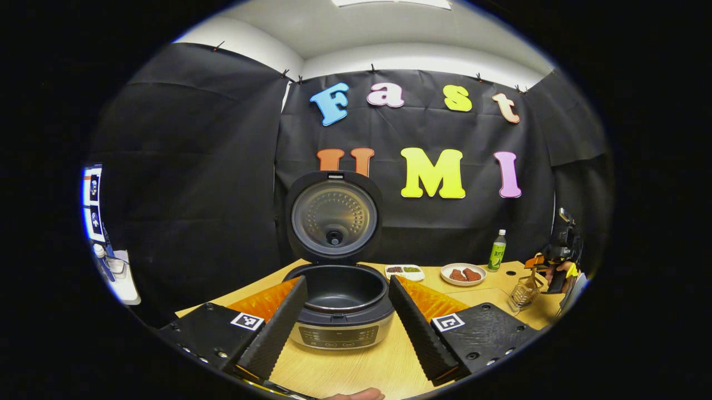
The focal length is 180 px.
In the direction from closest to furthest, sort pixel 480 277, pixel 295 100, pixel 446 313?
pixel 446 313
pixel 480 277
pixel 295 100

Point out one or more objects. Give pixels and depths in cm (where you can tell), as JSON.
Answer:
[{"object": "wire chopstick holder", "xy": [524, 293]}, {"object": "wooden table", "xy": [361, 366]}, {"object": "rice cooker", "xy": [341, 311], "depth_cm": 22.1}]

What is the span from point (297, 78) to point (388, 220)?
53.29 inches

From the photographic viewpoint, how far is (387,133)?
893mm

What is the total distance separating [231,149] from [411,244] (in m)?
1.076

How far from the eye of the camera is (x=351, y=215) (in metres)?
0.421

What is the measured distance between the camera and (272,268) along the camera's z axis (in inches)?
36.32

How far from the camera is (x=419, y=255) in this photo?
84.2 cm

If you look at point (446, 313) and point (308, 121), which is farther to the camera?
point (308, 121)

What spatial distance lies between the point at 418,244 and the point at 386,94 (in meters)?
0.993

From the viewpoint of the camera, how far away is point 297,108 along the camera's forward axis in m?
0.970

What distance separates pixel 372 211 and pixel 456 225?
2.033 feet

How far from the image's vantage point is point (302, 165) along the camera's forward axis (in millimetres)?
963

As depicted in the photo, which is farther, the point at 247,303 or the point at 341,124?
the point at 341,124

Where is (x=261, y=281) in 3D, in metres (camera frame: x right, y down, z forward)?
(-0.319, 0.303, 0.485)

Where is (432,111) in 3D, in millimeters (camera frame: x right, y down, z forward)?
(438, -588, 815)

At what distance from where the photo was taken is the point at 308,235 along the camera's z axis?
1.377 ft

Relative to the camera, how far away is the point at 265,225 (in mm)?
903
